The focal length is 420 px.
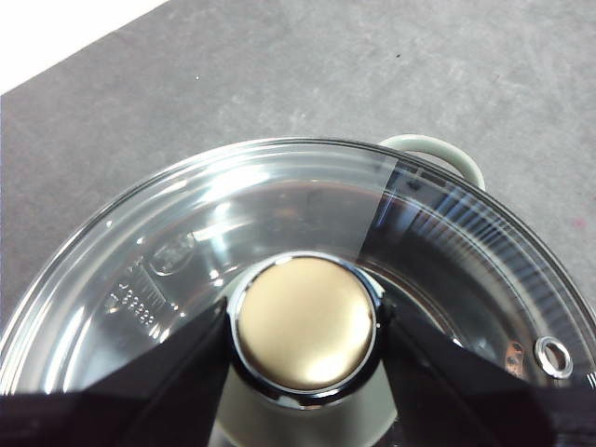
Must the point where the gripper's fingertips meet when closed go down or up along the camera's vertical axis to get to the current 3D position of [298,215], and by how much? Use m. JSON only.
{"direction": "up", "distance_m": 0.032}

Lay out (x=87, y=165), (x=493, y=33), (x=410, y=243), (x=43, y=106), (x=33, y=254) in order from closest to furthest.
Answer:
1. (x=410, y=243)
2. (x=33, y=254)
3. (x=87, y=165)
4. (x=43, y=106)
5. (x=493, y=33)

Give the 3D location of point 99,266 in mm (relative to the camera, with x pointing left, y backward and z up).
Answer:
(95, -196, -20)

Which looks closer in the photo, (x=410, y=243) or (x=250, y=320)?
(x=250, y=320)

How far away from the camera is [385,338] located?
11.4cm

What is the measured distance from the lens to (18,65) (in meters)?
0.45

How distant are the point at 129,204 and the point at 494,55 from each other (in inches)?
17.44

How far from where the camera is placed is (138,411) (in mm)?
69

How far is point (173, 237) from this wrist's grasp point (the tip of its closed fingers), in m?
0.11

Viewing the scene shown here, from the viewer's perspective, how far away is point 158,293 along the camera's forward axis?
0.21 metres

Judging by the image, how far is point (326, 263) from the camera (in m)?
0.12

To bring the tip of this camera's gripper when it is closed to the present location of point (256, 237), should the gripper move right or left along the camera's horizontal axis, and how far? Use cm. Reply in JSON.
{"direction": "left", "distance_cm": 2.7}

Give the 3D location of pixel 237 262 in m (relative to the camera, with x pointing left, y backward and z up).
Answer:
(0.037, -0.232, -0.021)

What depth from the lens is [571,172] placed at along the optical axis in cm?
39.3

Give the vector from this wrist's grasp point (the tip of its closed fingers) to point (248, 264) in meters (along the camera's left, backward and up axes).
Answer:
(0.031, -0.101, 0.004)

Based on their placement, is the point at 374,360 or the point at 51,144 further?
the point at 51,144

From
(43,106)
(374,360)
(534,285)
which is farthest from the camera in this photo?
(43,106)

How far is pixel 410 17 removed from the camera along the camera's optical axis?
1.700ft

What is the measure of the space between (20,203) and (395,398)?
1.275 ft

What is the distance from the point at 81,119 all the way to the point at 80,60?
9.8 cm

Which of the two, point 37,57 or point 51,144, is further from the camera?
point 37,57

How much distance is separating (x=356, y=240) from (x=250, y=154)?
76mm

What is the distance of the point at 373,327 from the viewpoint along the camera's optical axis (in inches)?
4.27

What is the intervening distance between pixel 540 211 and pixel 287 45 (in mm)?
322

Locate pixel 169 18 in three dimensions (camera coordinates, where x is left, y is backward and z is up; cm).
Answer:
(16.5, -51.9, 25.2)

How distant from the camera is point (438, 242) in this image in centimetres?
21.7

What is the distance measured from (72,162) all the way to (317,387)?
0.38 meters
